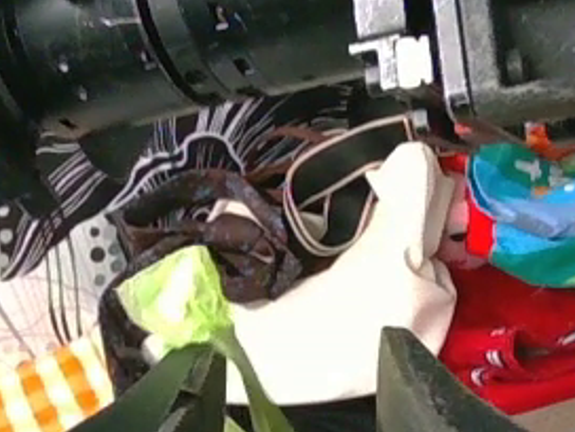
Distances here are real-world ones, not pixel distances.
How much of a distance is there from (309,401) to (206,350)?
0.529 metres

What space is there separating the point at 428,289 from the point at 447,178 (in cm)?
11.7

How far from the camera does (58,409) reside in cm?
70.6

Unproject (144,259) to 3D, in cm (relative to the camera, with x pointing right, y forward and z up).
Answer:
(-12.9, 74.4, -3.9)

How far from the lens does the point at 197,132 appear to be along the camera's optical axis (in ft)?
2.607

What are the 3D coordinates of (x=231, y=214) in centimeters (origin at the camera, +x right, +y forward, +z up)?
(-5.1, 75.4, 0.1)

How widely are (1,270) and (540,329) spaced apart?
46.9cm

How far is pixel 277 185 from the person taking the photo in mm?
766

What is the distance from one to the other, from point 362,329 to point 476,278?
11.7 centimetres

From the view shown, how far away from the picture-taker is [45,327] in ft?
2.606

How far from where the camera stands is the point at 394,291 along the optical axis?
0.606m

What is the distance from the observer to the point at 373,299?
24.56 inches

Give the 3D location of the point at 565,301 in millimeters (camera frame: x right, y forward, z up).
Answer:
(222, 650, -68)

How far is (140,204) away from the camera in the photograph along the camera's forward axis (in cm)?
78.1

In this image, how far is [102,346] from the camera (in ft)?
2.466

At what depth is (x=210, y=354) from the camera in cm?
13.2
